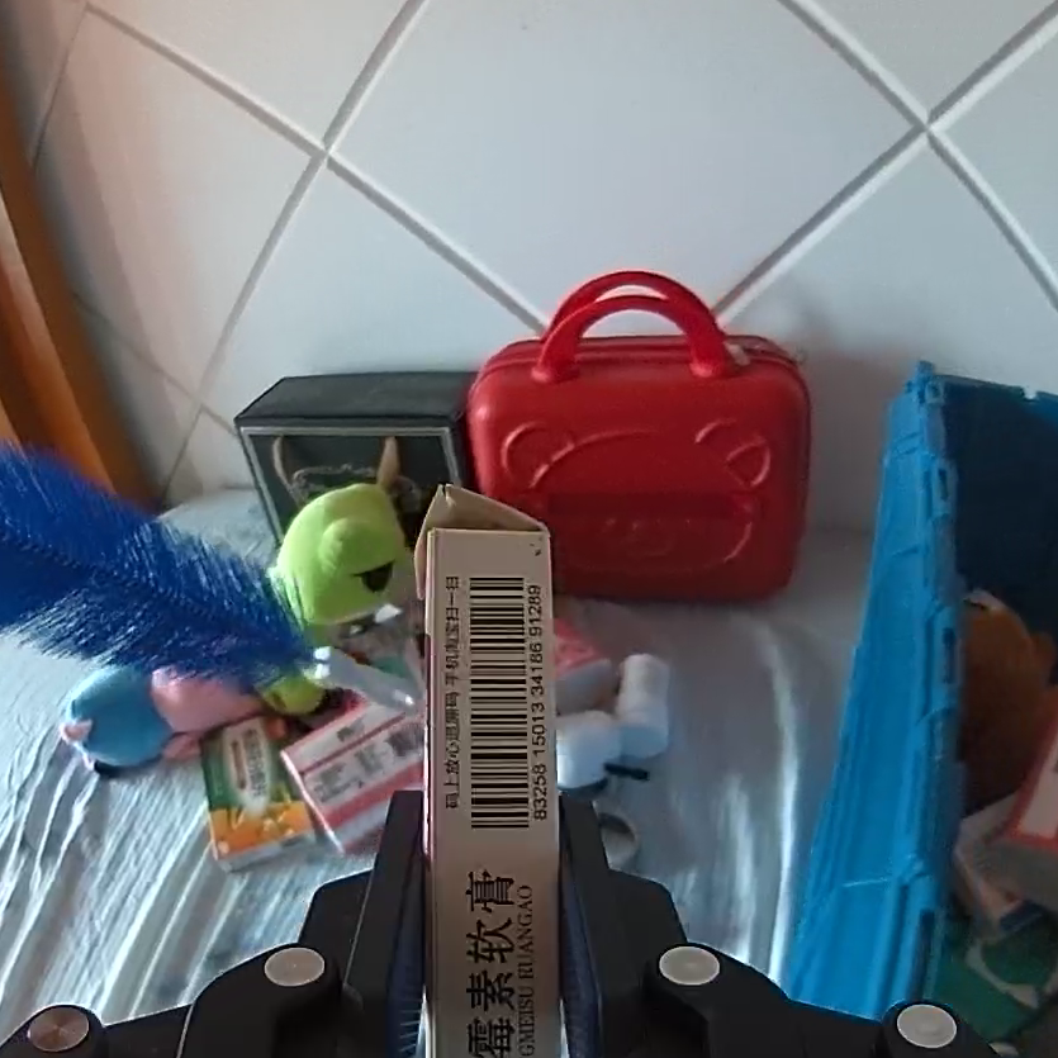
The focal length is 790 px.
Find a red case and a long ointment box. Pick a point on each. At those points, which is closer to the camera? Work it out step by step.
Red case: at (641, 496), depth ≈ 67.0 cm
Long ointment box: at (489, 762), depth ≈ 10.6 cm
Comparison: 10.6 < 67.0
Answer: long ointment box
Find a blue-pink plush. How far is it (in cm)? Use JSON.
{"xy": [141, 717], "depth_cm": 65.4}
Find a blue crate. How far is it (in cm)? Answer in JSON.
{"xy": [888, 762], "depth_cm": 24.8}
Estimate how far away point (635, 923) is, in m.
0.09
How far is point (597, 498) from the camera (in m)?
0.68
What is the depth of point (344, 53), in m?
0.63
